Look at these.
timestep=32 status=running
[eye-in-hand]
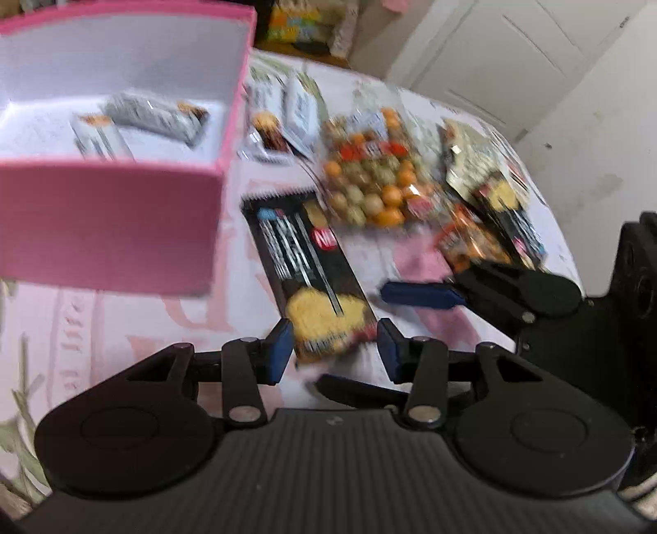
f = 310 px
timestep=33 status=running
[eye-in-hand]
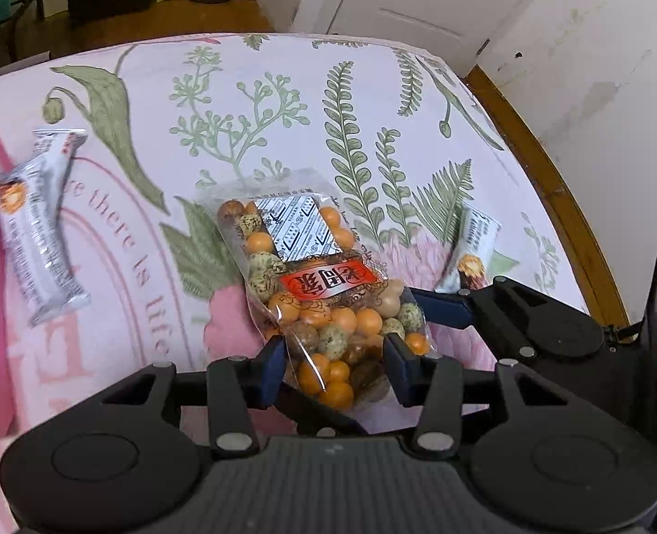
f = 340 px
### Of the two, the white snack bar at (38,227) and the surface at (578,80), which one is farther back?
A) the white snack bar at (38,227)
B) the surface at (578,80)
B

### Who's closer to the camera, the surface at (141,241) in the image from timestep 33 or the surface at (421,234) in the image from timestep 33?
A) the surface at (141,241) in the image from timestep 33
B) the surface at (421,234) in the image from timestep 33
A

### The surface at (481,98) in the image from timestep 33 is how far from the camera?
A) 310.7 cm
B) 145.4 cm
B

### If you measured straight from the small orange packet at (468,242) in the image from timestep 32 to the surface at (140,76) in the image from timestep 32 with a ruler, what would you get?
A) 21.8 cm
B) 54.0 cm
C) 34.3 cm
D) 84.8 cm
C

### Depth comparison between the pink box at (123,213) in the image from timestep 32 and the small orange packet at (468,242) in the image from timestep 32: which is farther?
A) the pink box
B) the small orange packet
B

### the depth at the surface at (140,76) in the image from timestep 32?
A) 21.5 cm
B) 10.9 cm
A

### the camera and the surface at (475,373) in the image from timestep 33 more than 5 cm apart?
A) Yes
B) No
A

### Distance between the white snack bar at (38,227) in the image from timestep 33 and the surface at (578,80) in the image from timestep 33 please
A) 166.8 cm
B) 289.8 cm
A

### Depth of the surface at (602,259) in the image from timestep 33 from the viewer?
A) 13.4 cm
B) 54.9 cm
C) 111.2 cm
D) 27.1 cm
C

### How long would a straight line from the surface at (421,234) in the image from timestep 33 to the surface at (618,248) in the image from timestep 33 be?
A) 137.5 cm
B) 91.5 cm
A

